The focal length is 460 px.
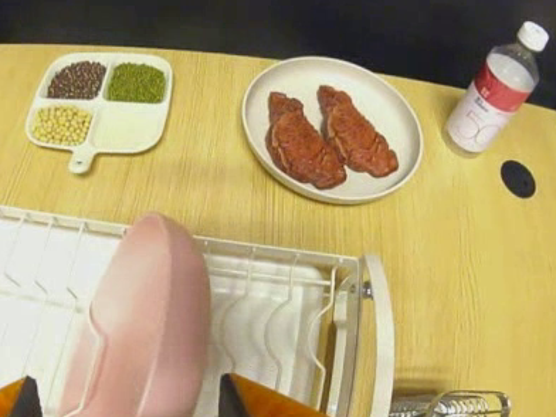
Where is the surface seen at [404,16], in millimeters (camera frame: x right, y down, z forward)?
(181, -270, 537)

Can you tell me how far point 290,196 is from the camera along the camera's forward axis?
447 mm

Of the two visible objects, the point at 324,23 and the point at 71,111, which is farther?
the point at 324,23

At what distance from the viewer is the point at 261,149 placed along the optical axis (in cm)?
46.2

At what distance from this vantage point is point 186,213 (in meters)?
0.415

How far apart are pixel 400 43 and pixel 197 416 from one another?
0.549 metres

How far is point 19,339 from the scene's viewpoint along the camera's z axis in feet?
1.050

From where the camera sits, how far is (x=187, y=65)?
527 millimetres

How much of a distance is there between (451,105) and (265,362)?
42.4 cm

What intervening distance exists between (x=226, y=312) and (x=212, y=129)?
222 mm

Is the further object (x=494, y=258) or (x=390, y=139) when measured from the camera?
(x=390, y=139)

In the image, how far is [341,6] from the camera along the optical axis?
535 millimetres

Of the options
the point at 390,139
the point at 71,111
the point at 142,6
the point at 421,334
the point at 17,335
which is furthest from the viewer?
the point at 142,6

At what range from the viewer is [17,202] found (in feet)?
1.269

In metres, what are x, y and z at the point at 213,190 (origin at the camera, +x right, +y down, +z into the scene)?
(-0.060, -0.019, 0.435)

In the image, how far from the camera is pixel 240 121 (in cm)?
48.9

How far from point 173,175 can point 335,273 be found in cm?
18.5
